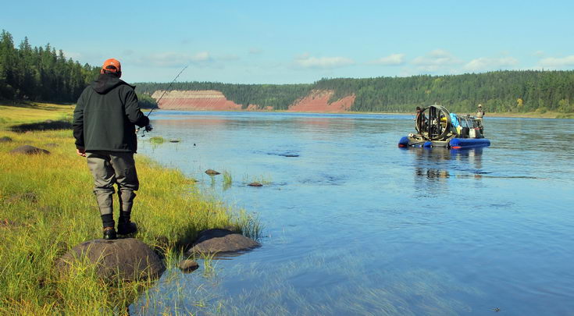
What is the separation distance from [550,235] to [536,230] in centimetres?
54

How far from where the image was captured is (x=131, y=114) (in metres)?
7.90

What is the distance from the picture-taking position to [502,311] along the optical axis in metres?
7.50

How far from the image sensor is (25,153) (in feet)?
65.7

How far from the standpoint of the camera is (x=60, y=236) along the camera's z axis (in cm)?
838

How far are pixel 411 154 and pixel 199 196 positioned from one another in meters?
23.0

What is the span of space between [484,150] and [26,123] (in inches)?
1372

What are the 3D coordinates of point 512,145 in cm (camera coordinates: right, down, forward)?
(1770, -98, 4272)

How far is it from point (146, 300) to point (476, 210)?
10849mm

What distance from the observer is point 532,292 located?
27.3 ft

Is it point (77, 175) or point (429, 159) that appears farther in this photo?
point (429, 159)

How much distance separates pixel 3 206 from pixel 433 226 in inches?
368

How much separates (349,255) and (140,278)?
13.2ft

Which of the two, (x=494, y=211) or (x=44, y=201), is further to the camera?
(x=494, y=211)

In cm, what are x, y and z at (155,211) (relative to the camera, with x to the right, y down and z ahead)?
(-268, 110, 1115)

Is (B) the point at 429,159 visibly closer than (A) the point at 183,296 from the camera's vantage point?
No

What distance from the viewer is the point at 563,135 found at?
57875 millimetres

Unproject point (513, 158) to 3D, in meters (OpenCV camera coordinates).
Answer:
(13.21, 0.05, 31.78)

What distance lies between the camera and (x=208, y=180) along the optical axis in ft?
66.7

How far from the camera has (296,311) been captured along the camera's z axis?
732 cm

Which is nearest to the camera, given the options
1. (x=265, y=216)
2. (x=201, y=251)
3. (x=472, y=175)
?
(x=201, y=251)

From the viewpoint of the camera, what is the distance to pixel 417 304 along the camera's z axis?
7691mm

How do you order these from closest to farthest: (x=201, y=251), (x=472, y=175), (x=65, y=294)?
1. (x=65, y=294)
2. (x=201, y=251)
3. (x=472, y=175)
